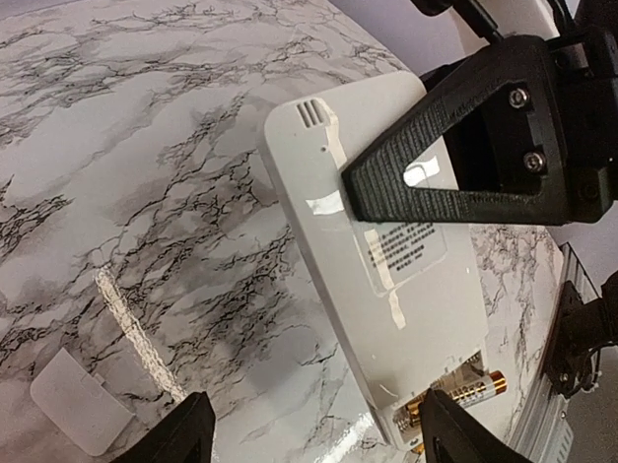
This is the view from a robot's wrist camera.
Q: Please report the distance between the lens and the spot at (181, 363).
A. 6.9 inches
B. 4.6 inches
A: A
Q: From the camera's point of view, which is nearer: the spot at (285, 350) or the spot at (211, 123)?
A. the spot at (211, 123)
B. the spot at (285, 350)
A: B
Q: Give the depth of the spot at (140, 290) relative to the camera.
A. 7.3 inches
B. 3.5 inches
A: A
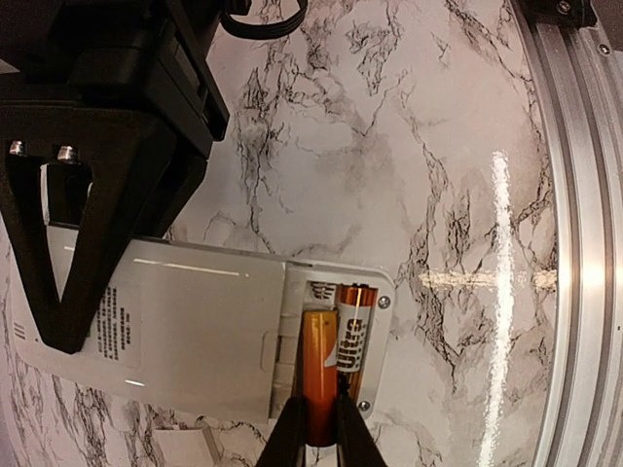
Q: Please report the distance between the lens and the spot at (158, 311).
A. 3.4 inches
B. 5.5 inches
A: A
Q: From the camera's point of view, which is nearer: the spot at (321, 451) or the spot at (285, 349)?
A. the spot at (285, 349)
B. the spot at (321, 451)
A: A
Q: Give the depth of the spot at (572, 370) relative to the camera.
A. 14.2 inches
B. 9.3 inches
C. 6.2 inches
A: C
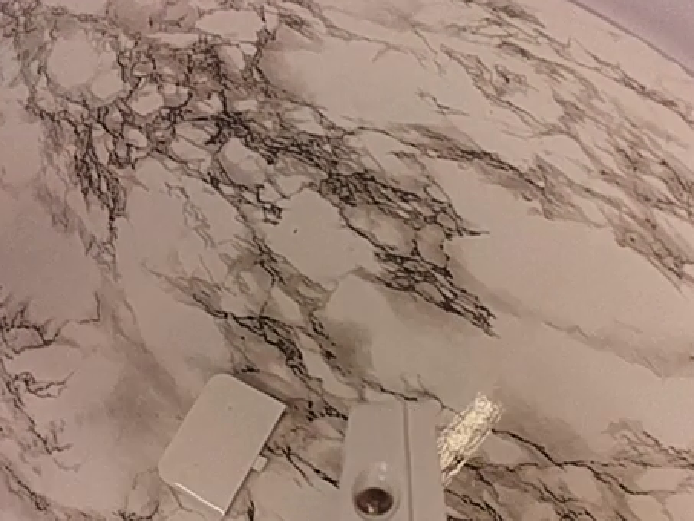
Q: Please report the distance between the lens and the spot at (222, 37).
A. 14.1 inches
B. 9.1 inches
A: A
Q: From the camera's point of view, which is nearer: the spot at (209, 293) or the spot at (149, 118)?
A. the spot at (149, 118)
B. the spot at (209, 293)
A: B
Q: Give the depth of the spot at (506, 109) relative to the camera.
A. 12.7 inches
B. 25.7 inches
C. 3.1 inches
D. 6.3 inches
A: A
